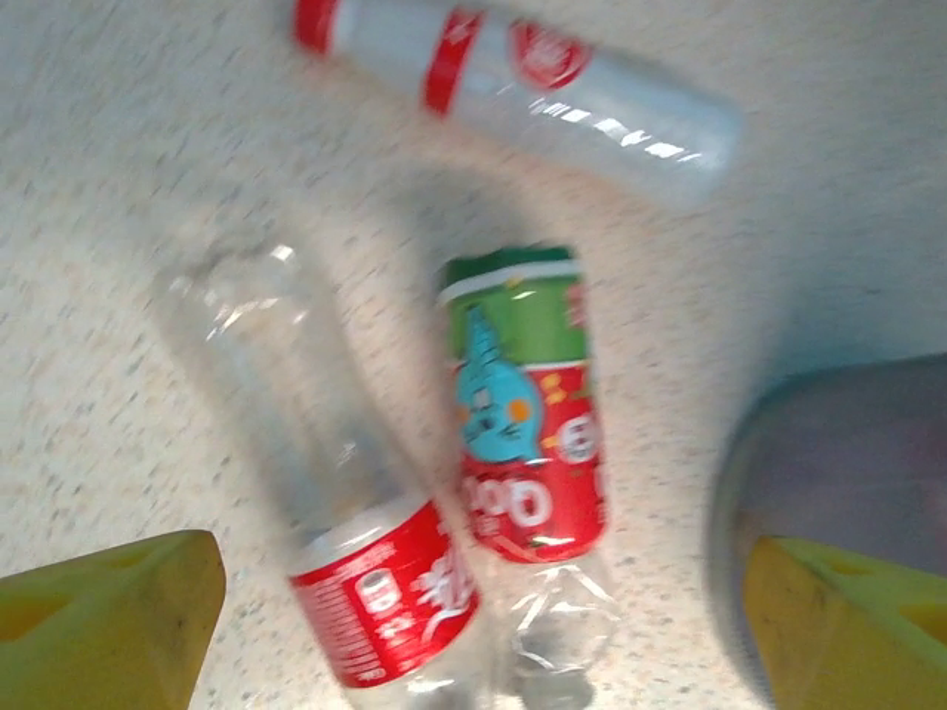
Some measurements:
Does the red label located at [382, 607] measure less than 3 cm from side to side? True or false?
False.
